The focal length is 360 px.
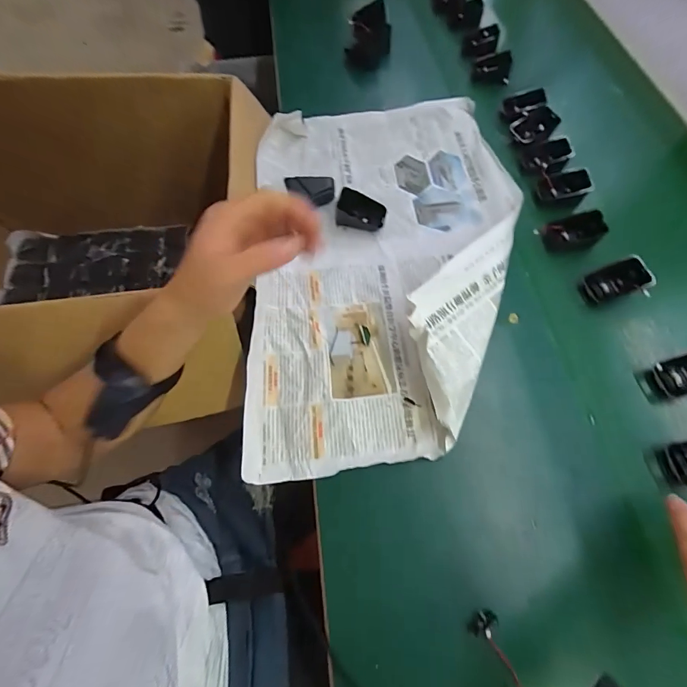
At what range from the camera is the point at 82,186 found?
75.9cm

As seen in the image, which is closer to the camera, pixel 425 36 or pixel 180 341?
pixel 180 341

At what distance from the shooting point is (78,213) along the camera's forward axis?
0.787 meters

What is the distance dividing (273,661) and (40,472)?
30.8cm

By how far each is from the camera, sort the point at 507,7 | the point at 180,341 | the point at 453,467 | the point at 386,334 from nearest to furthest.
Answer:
the point at 180,341, the point at 453,467, the point at 386,334, the point at 507,7

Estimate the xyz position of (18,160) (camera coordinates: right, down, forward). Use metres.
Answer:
(-0.609, -0.353, 0.718)

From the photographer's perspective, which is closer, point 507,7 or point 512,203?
point 512,203

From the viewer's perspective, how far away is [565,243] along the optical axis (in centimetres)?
46.3

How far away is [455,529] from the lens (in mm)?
376

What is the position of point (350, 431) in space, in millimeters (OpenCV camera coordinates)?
(11, 90, 387)

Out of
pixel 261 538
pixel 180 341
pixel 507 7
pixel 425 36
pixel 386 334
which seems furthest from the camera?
pixel 507 7

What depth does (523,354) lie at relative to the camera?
41.2cm

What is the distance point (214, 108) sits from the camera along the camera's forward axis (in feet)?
1.847

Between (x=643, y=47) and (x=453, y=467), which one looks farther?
(x=643, y=47)

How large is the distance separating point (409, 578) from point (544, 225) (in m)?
0.470

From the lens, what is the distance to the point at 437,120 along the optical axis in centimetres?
55.3

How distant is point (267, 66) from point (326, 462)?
1.022 meters

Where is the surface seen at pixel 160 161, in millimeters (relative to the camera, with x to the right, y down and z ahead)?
(-346, -353, 702)

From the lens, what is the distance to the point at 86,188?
0.760 m

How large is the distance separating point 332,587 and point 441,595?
0.408 feet

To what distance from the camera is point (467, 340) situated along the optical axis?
37.1 centimetres

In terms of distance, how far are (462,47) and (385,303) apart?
62.9 centimetres

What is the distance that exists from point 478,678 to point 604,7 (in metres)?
1.535
